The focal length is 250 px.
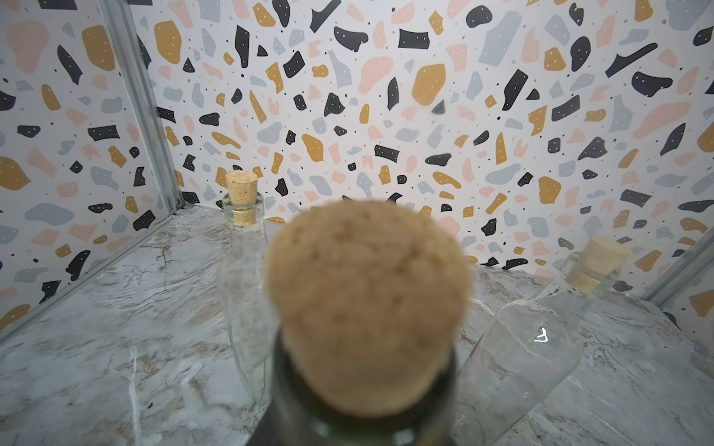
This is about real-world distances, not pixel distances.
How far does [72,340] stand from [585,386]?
0.755 m

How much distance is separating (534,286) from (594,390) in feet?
0.699

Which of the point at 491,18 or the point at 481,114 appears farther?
the point at 481,114

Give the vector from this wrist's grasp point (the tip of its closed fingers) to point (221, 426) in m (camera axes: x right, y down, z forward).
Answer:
(-0.152, 0.160, 0.194)

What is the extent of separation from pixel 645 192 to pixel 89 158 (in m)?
1.066

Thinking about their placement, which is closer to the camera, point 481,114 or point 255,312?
point 255,312

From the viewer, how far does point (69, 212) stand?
44.9 centimetres

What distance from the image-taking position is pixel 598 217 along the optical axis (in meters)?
0.526

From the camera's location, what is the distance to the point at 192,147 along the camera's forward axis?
0.581 metres

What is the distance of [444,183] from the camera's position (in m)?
0.543

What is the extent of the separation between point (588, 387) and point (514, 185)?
34.6cm

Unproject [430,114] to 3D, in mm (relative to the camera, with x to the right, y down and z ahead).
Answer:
(150, -213, 481)

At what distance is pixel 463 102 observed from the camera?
18.21 inches

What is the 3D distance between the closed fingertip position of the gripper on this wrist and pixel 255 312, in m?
0.163

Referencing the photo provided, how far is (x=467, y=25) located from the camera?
0.407 meters

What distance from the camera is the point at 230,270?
0.213 metres

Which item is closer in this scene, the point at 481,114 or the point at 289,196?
the point at 481,114

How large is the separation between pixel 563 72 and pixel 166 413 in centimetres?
73.8

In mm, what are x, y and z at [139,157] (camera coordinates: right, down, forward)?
(-474, -157, 555)

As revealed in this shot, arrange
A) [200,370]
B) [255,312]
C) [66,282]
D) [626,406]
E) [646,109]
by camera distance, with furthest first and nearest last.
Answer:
[66,282]
[646,109]
[626,406]
[200,370]
[255,312]

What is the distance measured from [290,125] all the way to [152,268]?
367mm

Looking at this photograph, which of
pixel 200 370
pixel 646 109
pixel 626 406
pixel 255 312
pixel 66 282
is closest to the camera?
pixel 255 312

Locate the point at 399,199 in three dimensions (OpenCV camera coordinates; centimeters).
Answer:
(10.9, -7.0, 57.8)

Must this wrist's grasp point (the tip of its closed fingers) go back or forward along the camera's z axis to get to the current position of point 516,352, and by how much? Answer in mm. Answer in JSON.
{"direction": "forward", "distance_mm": 123}

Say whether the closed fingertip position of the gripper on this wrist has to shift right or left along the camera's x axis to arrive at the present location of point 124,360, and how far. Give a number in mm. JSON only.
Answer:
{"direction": "left", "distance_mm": 304}

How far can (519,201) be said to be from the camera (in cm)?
53.8

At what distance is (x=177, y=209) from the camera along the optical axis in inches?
25.47
